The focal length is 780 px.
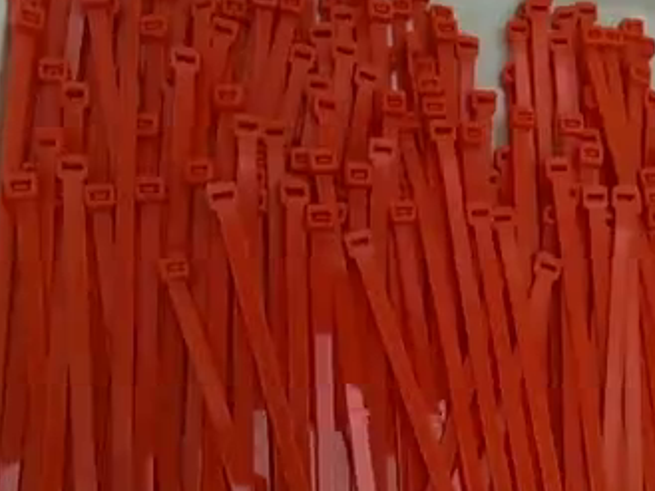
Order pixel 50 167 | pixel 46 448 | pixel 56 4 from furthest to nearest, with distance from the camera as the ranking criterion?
1. pixel 56 4
2. pixel 50 167
3. pixel 46 448

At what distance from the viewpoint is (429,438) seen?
0.784ft

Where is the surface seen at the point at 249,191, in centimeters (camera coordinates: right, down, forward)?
(-2.4, -1.7, 26.0)

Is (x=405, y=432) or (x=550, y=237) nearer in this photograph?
(x=405, y=432)

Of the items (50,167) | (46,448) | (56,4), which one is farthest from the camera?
(56,4)

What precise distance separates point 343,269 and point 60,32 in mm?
124

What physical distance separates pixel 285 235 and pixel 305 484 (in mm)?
80

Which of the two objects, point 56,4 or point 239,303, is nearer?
point 239,303

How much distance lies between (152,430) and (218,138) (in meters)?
0.10

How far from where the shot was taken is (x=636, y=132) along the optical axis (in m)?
0.29

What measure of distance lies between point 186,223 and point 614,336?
14.8cm

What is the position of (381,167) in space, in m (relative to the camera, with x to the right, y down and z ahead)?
(0.019, -0.026, 0.266)

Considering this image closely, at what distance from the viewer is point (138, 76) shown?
0.28 meters

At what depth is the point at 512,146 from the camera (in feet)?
0.93

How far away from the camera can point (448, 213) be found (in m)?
0.27

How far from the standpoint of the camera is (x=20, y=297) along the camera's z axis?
0.25m

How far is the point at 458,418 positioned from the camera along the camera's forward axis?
24.2 centimetres

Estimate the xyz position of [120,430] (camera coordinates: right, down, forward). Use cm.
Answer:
(-6.1, 5.5, 23.3)

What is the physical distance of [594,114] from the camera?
0.29 metres

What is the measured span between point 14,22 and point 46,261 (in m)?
0.08

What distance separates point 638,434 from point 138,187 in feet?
0.60

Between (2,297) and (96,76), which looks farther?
(96,76)

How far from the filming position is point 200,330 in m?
0.24
